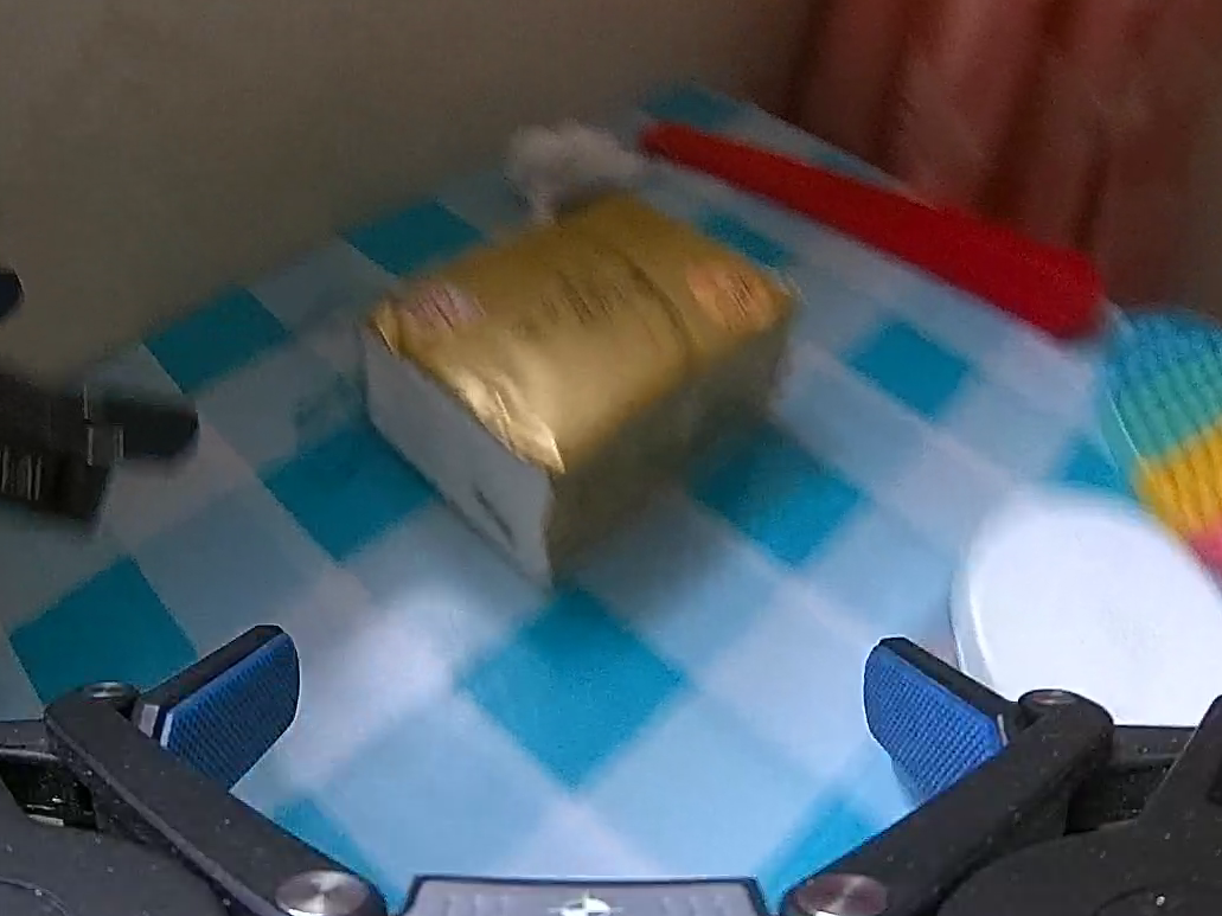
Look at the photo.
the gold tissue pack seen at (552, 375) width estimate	14.1 centimeters
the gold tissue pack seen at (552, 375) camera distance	28.0 centimeters
